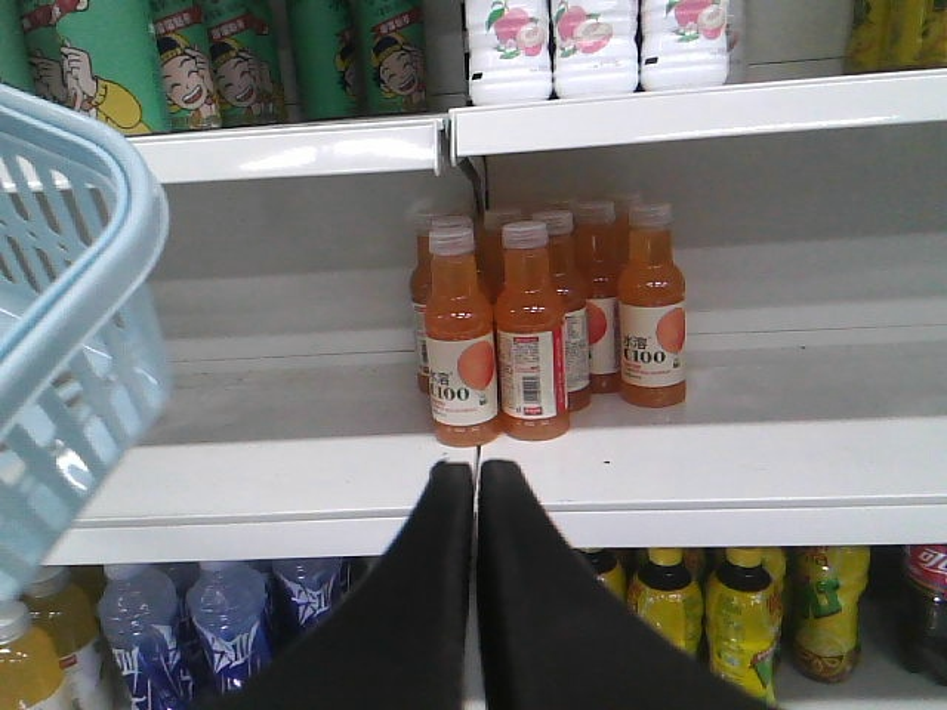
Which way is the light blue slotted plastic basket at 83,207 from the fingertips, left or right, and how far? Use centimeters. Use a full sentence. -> With respect to the gripper tips, the lateral displacement of the light blue slotted plastic basket at 83,207 is 14.3 centimeters left.
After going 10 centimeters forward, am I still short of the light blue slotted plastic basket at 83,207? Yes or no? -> yes
